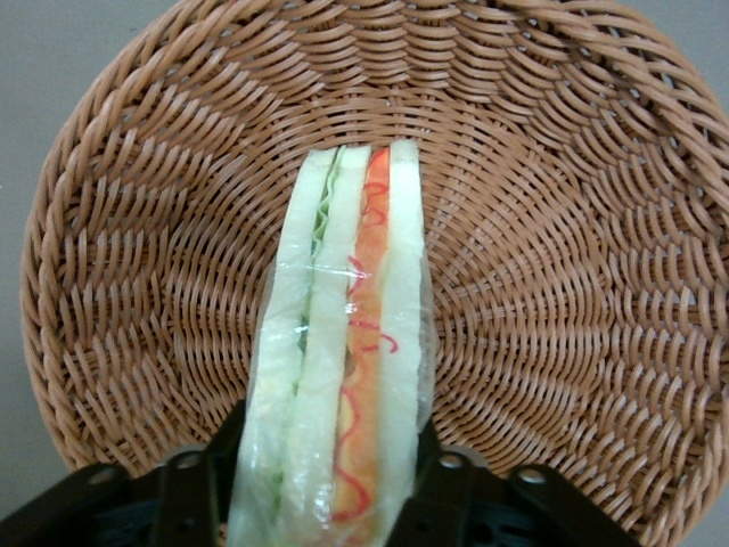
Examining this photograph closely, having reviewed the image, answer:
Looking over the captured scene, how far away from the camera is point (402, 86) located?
19.2 centimetres

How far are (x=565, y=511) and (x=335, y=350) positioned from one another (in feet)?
0.229

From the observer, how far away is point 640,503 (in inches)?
7.45

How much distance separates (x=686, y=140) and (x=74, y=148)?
21.4 cm

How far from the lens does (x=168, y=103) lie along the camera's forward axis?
165 mm

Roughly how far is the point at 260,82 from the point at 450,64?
7.7 cm

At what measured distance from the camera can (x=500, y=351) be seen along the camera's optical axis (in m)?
0.212

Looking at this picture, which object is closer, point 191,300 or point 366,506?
point 366,506

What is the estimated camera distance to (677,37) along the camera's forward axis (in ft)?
0.640

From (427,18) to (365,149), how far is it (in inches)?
2.03

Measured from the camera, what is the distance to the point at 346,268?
14.5 centimetres

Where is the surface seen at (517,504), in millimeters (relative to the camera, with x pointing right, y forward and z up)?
(35, 103, -53)

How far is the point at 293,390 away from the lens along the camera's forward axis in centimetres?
12.5

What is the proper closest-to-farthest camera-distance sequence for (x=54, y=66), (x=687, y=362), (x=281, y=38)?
(x=281, y=38) → (x=687, y=362) → (x=54, y=66)

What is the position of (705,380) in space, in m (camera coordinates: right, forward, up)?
(0.136, 0.176, -0.040)

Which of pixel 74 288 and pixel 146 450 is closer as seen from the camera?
pixel 74 288

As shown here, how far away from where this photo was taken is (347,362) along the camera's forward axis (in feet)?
0.424
